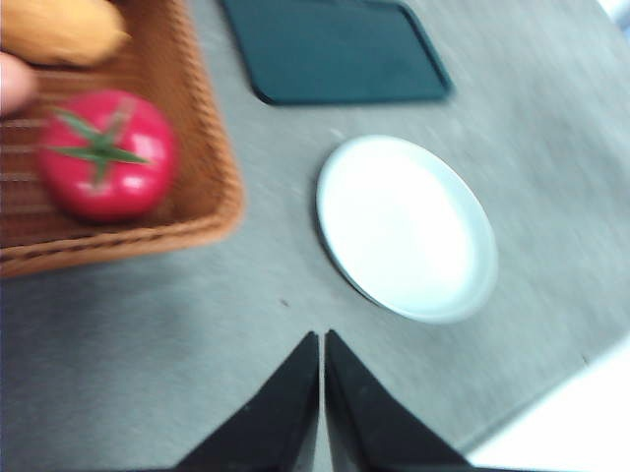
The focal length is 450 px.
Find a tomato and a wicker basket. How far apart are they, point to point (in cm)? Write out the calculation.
Tomato: at (108, 152), depth ≈ 25.0 cm
Wicker basket: at (158, 68), depth ≈ 34.6 cm
Difference in the image plane ≈ 8.3 cm
Depth difference = 34.6 - 25.0 = 9.6 cm
Straight-line distance = √(difference in the image plane² + depth difference²) = √(8.3² + 9.6²) = 12.7 cm
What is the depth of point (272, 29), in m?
0.464
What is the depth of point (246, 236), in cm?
35.3
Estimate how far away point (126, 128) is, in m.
0.256
